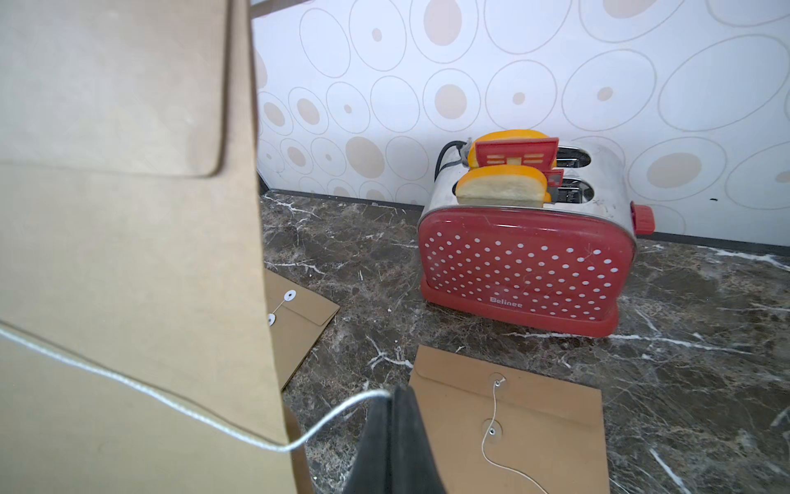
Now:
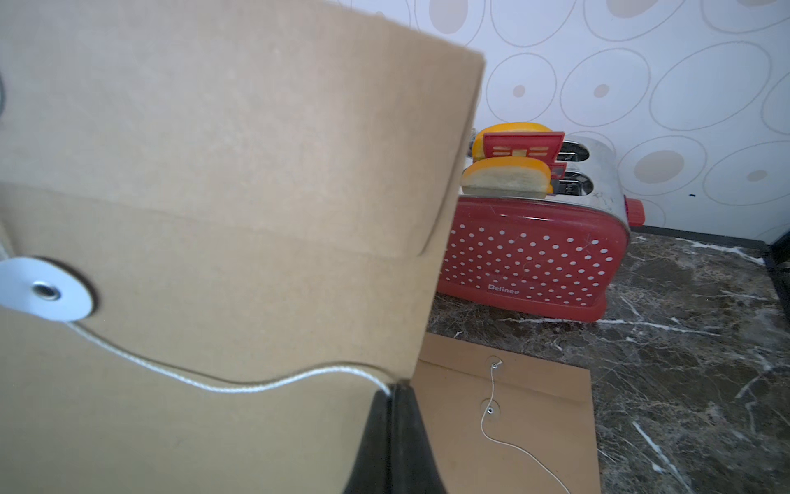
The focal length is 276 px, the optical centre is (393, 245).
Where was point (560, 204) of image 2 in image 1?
[557, 213]
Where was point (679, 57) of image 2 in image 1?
[686, 54]
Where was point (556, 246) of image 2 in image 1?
[555, 257]
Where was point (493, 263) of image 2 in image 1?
[492, 275]
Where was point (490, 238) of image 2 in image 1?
[487, 250]
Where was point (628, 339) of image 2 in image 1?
[645, 356]
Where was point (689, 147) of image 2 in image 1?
[706, 149]
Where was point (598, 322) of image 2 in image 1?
[610, 338]
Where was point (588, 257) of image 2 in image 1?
[591, 268]
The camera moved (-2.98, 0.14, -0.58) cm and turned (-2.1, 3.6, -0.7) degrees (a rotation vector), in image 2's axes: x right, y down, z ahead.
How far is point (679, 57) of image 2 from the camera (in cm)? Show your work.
Same point in image 1: (686, 54)
Lens distortion: small, but non-square pixels can throw off triangulation
Estimated depth ≈ 34.5 cm
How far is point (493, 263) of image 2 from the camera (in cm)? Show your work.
Same point in image 1: (492, 275)
Lens distortion: small
Without the rotation = (492, 275) rotated by (2.1, -3.6, 0.7) degrees = (472, 265)
Disparity in x = 472 − 493 = -21 px
Pixels from centre = 472 − 393 = 79 px
Depth = (focal length × move right − pixels from centre × move ahead) / disparity = (276 × (-2.98) − 79 × (-0.58)) / (-21) = (-822.48 − (-45.82)) / (-21) = -776.66 / (-21) = 37.0 cm
